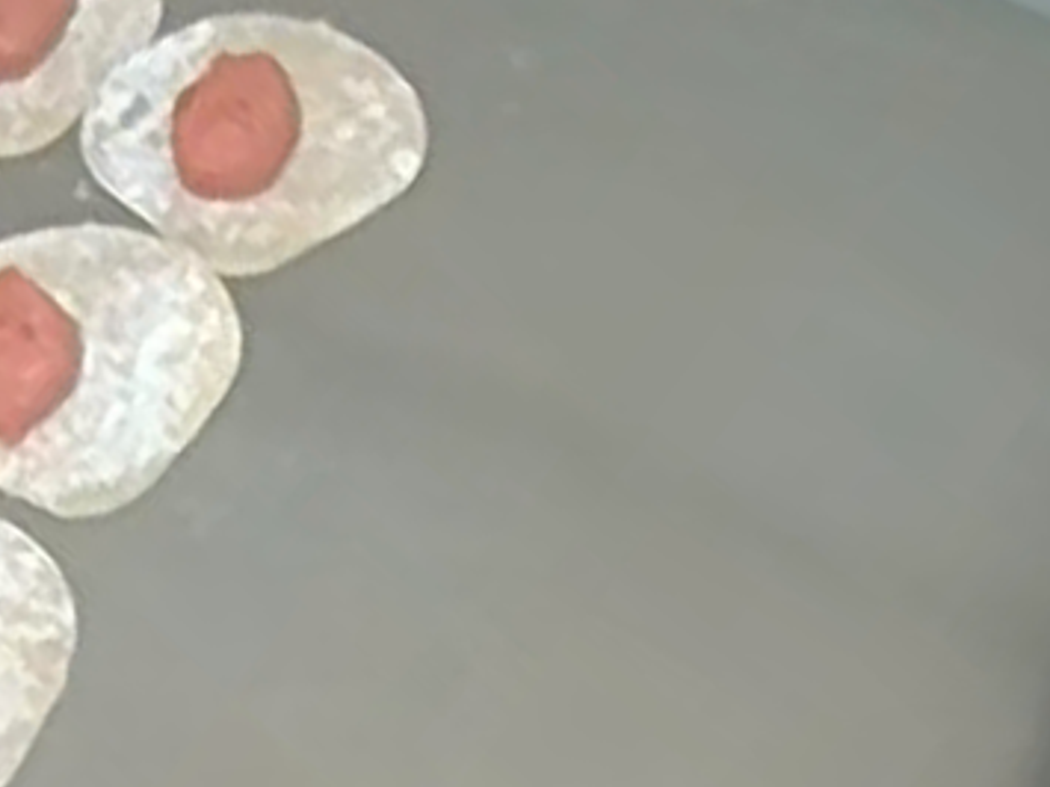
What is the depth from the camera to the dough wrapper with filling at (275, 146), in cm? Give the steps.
Edge pixels: (78, 144), (429, 144)
Actual span across the line of sight: about 9.5 cm
Apparent span = 429 - 78 = 351 px
Focal length: about 2280 px
Depth = focal length * actual span / apparent span = 2280 * 9.5 / 351 = 61.7 cm
